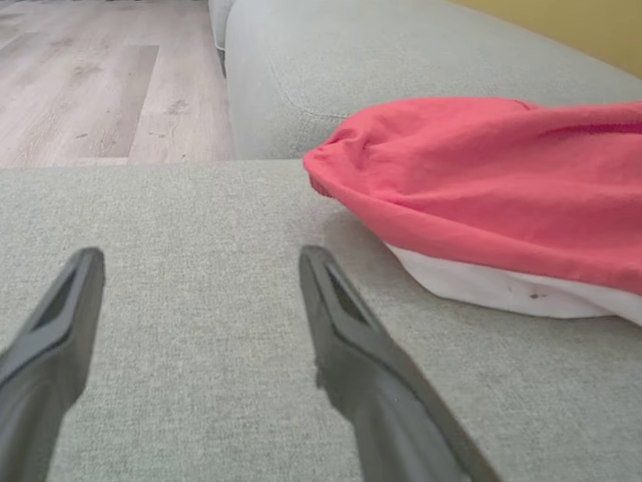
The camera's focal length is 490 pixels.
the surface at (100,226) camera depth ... 27 cm
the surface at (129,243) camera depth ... 26 cm
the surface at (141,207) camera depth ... 30 cm
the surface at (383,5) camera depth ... 108 cm
